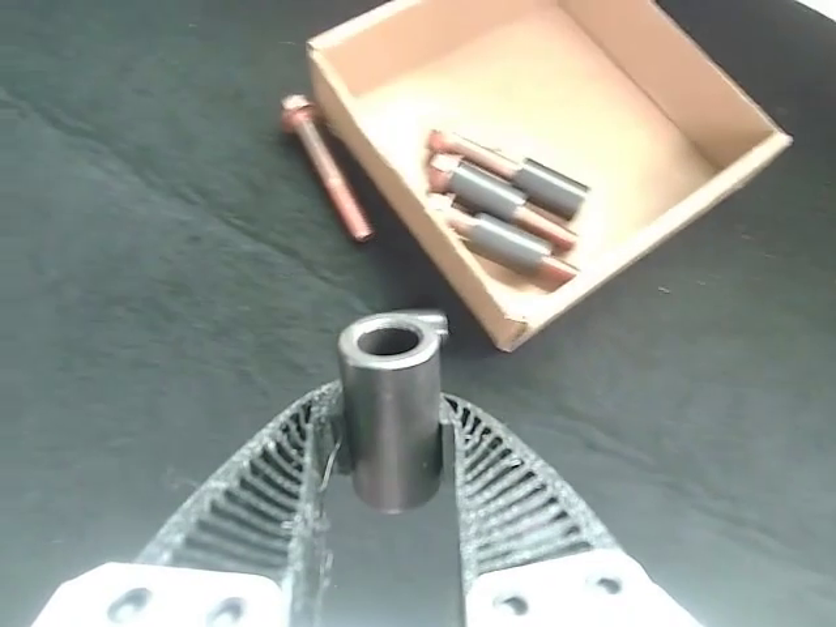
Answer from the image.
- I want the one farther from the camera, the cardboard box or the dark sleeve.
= cardboard box
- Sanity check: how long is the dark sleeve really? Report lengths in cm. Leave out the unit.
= 4
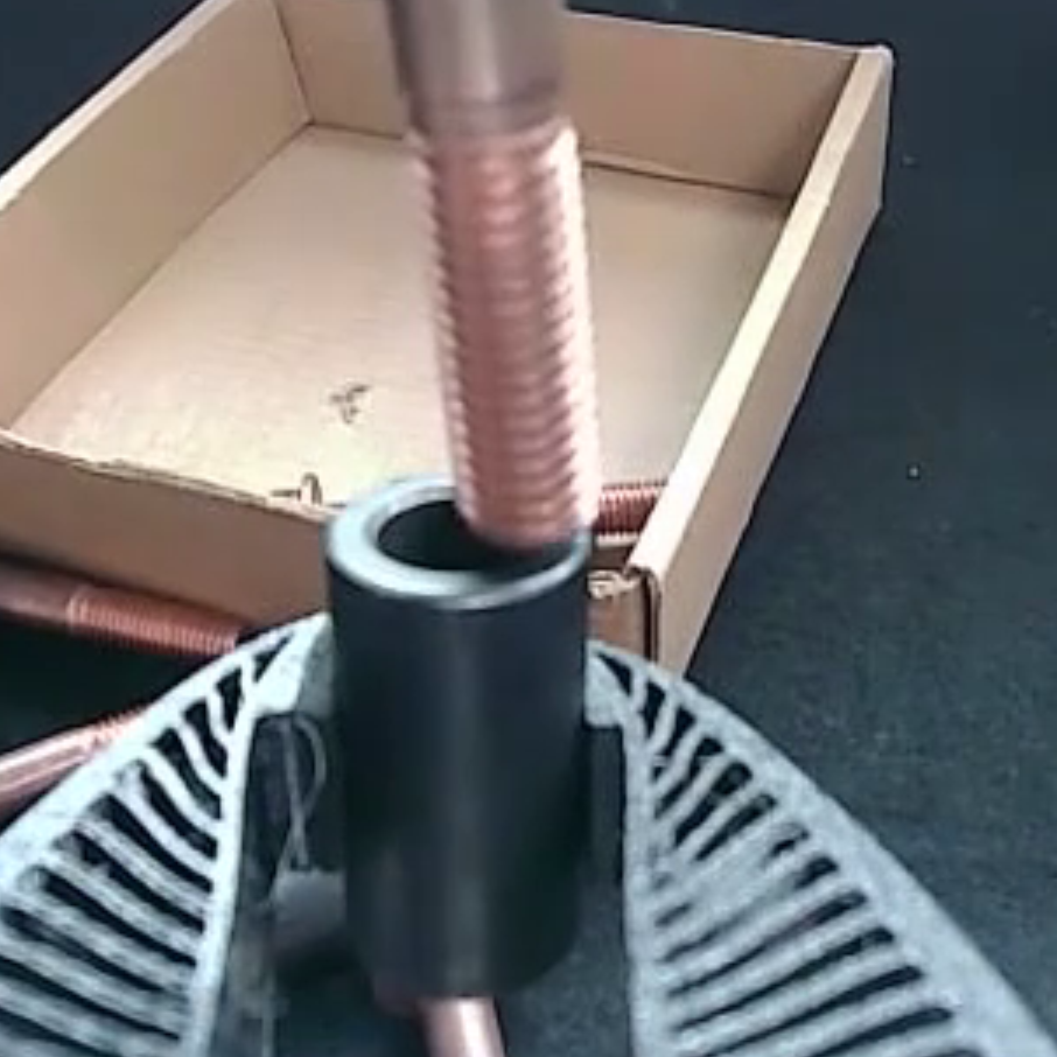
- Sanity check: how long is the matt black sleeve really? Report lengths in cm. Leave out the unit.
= 4
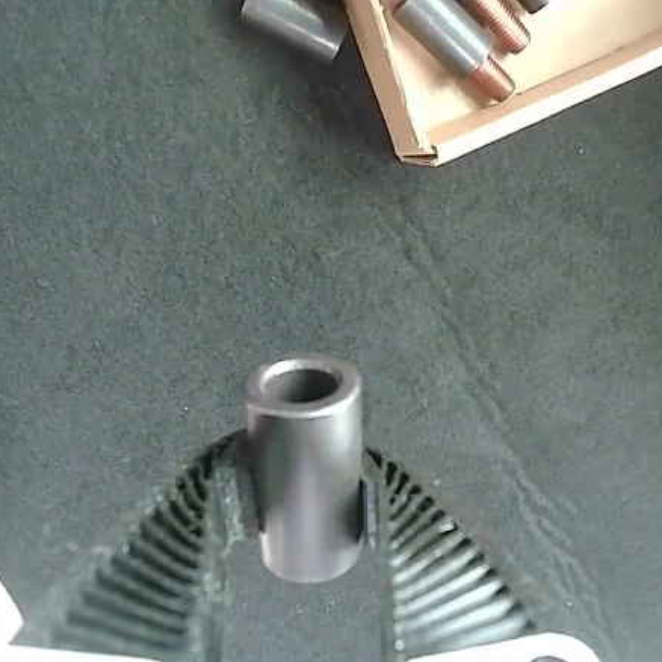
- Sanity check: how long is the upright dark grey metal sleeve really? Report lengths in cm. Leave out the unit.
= 4
